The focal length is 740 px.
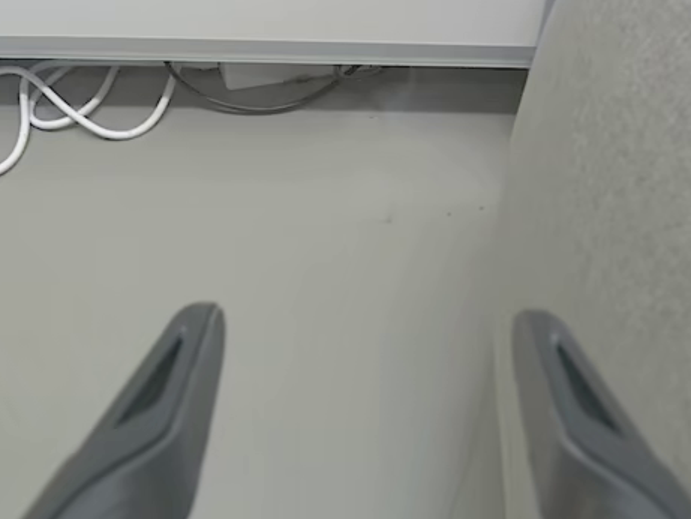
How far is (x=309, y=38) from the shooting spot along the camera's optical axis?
0.625 m

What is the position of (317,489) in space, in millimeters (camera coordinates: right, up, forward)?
(-18, -137, 433)

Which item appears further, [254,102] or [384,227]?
[254,102]

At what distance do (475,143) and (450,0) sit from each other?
128mm

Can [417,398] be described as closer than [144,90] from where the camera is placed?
Yes

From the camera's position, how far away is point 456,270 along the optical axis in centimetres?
55.7

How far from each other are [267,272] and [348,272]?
0.061m

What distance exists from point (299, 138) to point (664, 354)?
1.762ft

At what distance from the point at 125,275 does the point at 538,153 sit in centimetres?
36.2

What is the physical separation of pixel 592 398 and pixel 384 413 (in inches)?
15.44

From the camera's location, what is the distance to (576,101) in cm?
24.7

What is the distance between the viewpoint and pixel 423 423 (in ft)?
1.523

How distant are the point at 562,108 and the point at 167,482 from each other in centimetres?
21.6

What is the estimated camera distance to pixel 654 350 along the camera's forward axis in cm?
16.2

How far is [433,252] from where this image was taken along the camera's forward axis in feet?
1.871

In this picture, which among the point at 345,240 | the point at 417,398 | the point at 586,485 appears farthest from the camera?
the point at 345,240

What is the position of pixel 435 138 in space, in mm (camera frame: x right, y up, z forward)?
(80, 109, 668)

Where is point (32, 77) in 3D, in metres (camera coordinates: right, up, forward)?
(-0.290, 0.168, 0.693)

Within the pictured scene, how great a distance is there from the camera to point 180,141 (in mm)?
664

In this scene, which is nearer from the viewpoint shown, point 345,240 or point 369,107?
point 345,240

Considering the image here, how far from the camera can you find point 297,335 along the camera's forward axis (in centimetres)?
51.4

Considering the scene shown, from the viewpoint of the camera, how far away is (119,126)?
67.3 centimetres

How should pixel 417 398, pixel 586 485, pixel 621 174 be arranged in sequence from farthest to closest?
pixel 417 398 → pixel 621 174 → pixel 586 485
